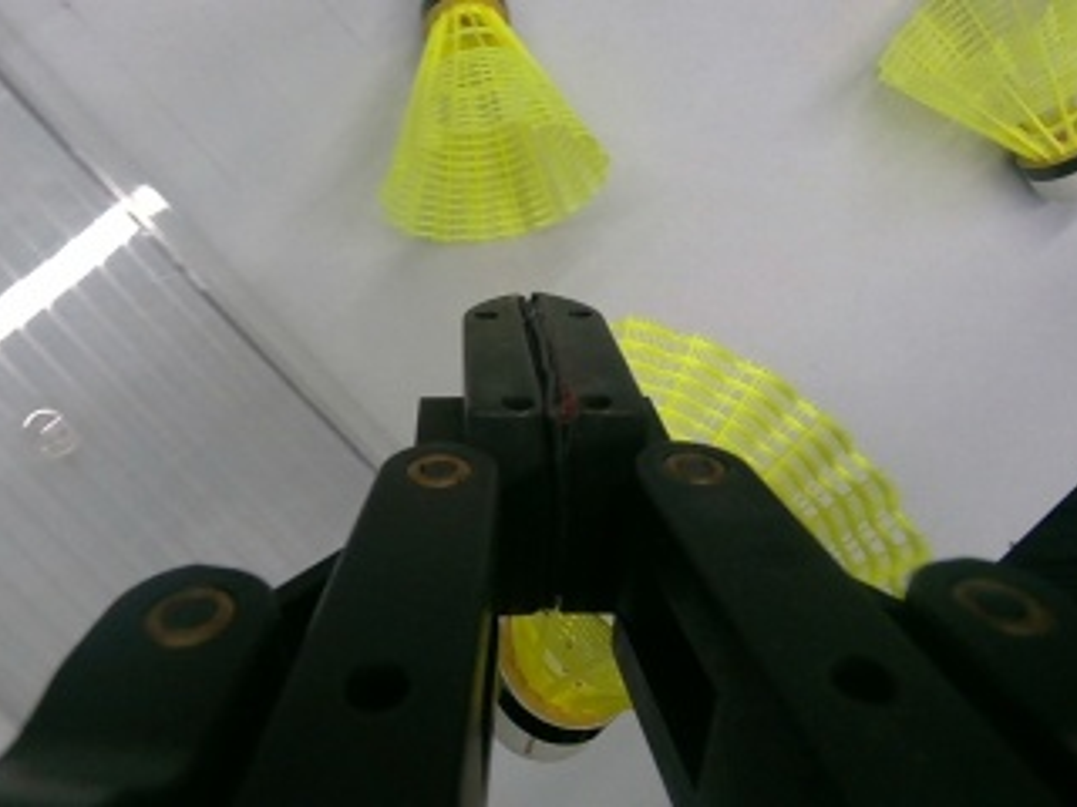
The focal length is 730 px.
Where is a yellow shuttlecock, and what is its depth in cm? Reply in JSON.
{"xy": [499, 159], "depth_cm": 23.2}
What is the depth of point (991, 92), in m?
0.230
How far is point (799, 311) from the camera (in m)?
0.248
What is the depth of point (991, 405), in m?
0.256
